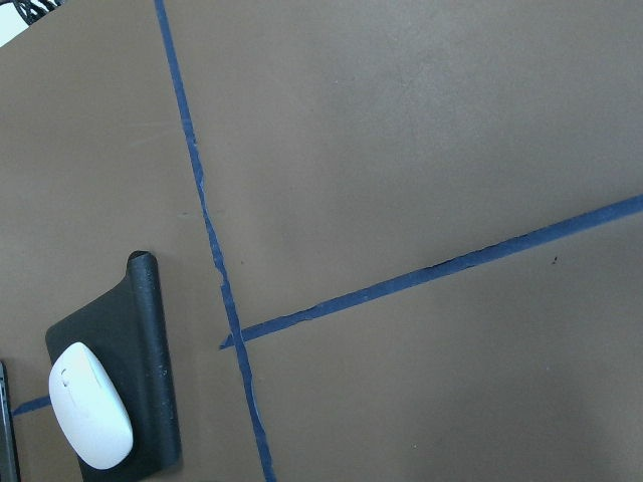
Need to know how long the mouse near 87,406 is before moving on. It comes to about 10.9 cm.
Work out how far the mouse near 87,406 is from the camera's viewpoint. That's 39.5 cm.
